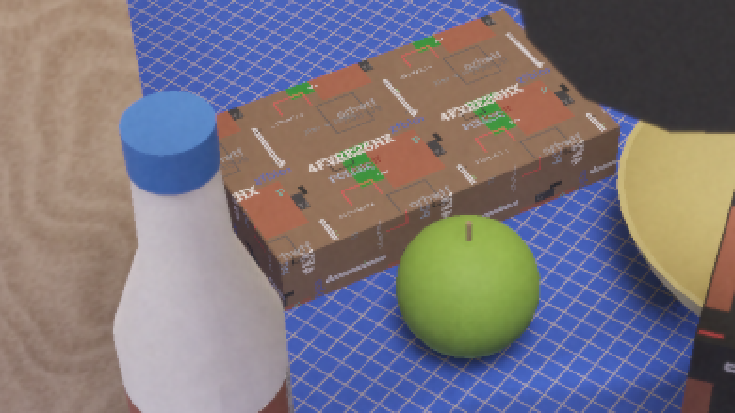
the bottle seen at (206, 368) depth value (cm) = 53.1
sensor-to-spot at (31, 117) distance (cm) = 54.2
3D dist the spot at (176, 234) to the bottle seen at (206, 368) (cm) = 5.4
the spot at (411, 246) distance from viewpoint (cm) = 70.2
the spot at (142, 112) / the spot at (411, 246) distance (cm) = 23.2
